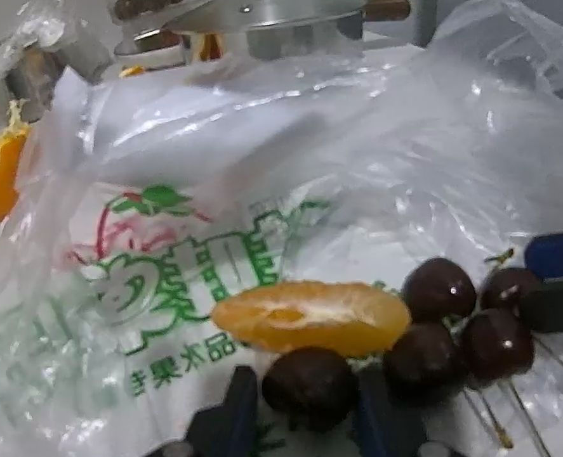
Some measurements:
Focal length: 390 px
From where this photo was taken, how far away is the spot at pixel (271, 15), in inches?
10.5 in

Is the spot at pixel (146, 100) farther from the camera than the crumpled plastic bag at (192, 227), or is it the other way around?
The crumpled plastic bag at (192, 227)

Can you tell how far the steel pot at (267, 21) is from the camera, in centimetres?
25.9 cm

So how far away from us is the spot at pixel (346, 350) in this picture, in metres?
0.117 m

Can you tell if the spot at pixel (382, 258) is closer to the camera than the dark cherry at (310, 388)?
No

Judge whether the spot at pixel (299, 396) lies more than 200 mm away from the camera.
No

